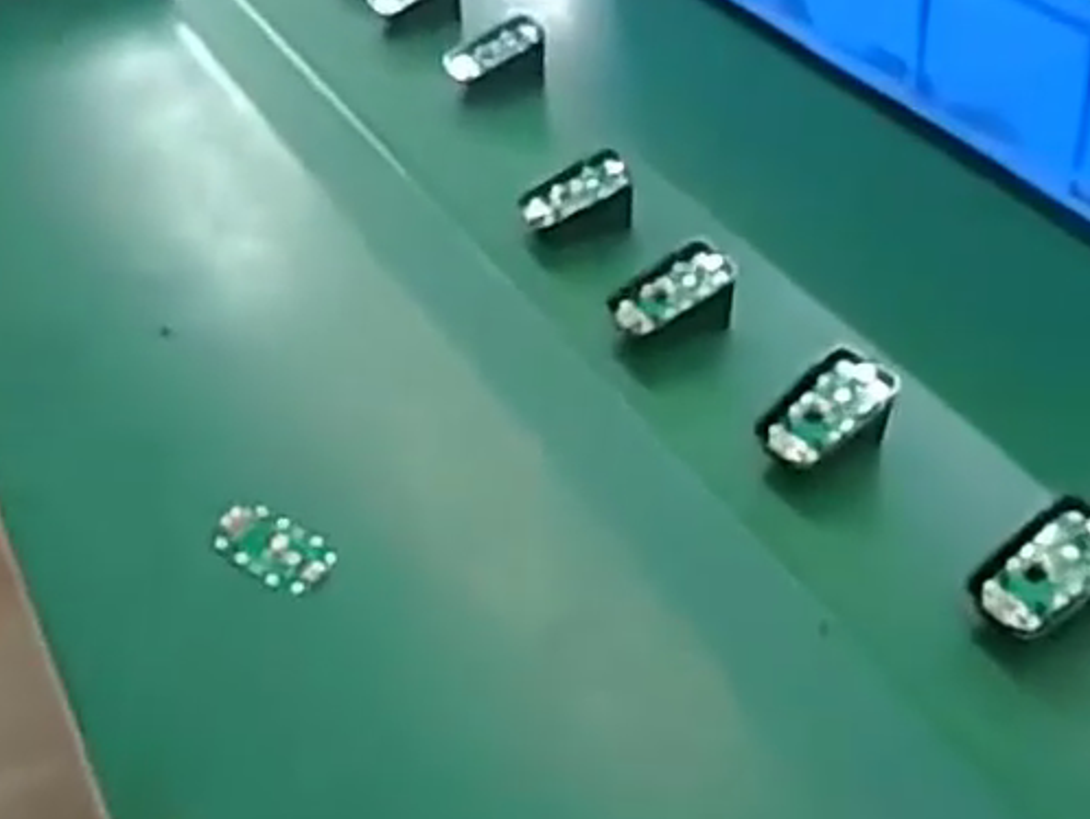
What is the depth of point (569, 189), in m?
0.866
